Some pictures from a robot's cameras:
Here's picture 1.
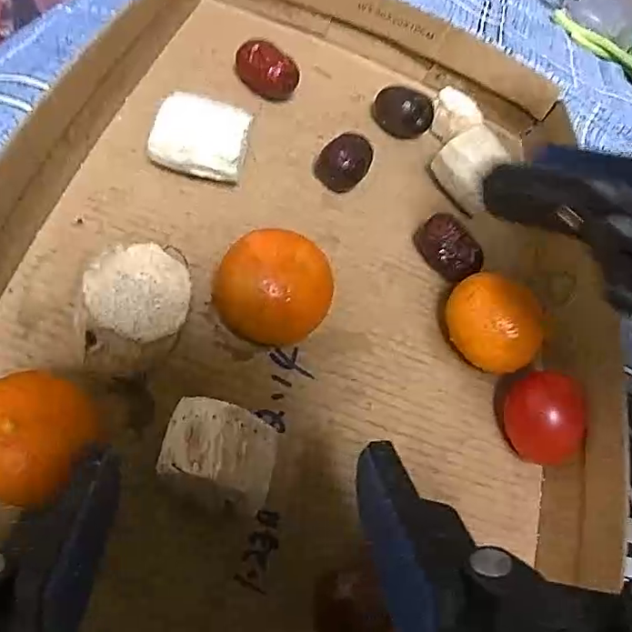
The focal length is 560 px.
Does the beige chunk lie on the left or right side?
Left.
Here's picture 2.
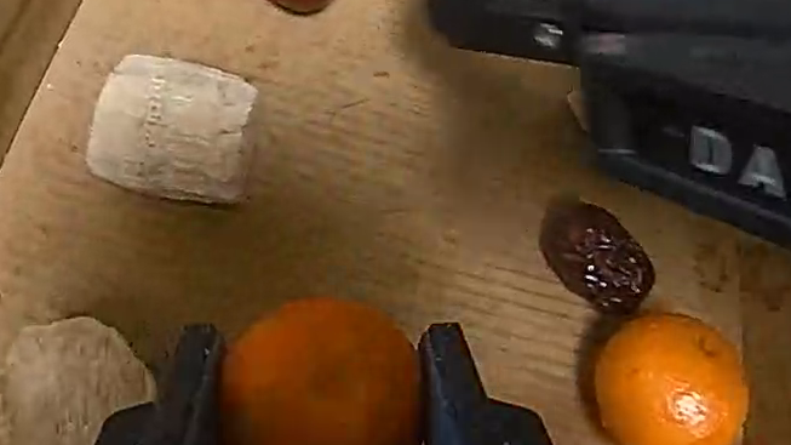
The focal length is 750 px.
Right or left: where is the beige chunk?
Left.
